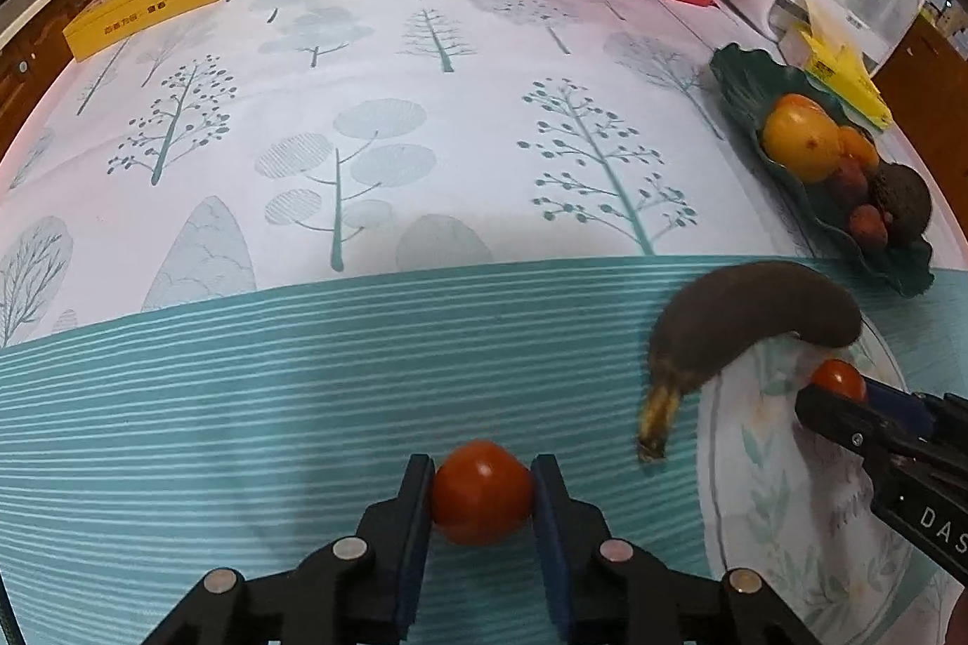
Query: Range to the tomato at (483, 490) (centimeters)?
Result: about 10.3 cm
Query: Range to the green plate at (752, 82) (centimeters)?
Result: about 24.1 cm
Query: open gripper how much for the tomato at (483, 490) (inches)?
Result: about 1.0 in
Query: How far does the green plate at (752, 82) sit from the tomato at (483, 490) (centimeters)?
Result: about 36.6 cm
